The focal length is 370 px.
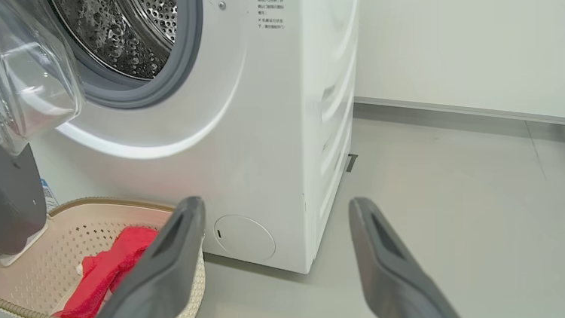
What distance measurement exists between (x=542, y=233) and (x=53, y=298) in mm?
838

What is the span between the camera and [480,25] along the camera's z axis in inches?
32.81

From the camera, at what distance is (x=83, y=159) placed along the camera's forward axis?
578mm

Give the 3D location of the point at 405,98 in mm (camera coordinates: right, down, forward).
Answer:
(307, -149, 967)

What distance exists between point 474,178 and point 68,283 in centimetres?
82.4

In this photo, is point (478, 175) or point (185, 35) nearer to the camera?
point (185, 35)

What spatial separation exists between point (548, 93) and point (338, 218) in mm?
553

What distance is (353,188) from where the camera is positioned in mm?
807

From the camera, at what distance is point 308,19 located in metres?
0.400

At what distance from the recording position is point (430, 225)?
699 millimetres

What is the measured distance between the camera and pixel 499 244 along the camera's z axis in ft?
2.115

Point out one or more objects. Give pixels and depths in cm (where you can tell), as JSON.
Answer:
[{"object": "steel drum", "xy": [120, 1]}, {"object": "basket", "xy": [35, 258], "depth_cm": 52.2}, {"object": "clothes", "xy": [111, 269], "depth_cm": 46.7}]

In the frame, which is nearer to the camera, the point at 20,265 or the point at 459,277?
the point at 20,265

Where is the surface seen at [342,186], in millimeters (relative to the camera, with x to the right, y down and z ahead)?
(131, 62, 823)

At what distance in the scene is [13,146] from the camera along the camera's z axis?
11.39 inches

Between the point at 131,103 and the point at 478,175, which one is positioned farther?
the point at 478,175

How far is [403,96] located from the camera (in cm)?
96.7

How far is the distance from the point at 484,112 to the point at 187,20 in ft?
2.536
